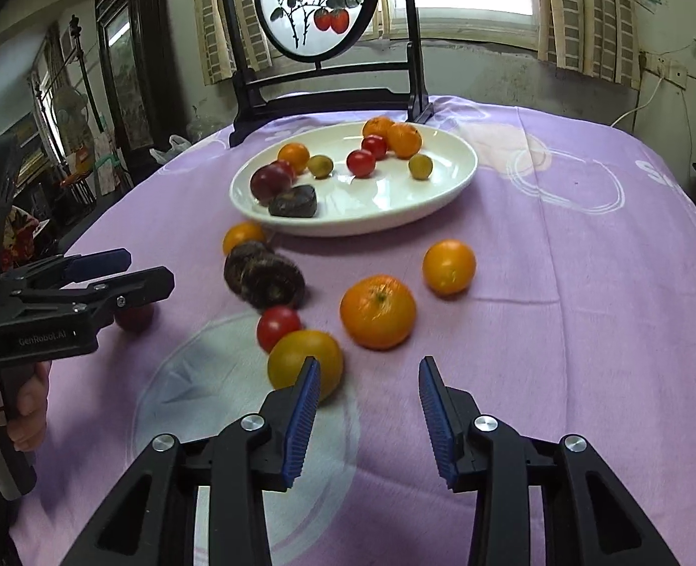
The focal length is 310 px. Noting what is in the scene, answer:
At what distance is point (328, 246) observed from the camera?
25.0 centimetres

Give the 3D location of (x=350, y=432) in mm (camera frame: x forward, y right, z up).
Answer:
(144, 0, -75)

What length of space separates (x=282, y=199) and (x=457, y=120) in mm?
327

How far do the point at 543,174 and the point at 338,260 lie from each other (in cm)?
24.9

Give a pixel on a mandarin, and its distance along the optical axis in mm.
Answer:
[378, 311], 163 mm

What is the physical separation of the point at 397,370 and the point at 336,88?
1.187 metres

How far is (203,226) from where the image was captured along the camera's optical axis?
314 mm

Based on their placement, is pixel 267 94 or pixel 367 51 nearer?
pixel 367 51

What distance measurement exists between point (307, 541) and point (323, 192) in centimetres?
29.4

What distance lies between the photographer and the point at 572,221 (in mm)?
221

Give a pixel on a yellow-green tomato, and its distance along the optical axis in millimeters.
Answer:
(292, 352), 146 millimeters

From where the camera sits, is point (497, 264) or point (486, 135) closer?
point (497, 264)

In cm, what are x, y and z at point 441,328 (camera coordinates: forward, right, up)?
(17.9, 5.6, -2.7)

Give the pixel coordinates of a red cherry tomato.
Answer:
[278,327]

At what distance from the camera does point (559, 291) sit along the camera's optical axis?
178 mm

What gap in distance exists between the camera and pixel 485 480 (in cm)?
6.1

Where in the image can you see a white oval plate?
[419, 201]

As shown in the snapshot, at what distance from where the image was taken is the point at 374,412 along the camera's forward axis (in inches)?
5.88

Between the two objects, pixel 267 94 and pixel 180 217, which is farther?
pixel 267 94

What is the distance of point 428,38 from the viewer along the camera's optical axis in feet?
2.532

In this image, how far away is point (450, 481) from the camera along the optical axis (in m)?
0.064
